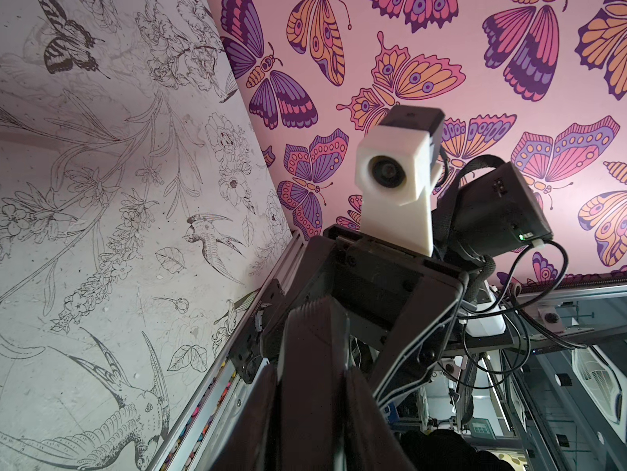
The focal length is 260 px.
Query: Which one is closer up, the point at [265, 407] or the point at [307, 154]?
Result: The point at [265, 407]
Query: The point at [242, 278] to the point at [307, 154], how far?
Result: About 0.343m
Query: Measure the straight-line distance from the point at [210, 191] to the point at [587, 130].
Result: About 0.728m
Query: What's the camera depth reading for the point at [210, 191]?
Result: About 0.453m
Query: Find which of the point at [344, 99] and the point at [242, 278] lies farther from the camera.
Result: The point at [344, 99]
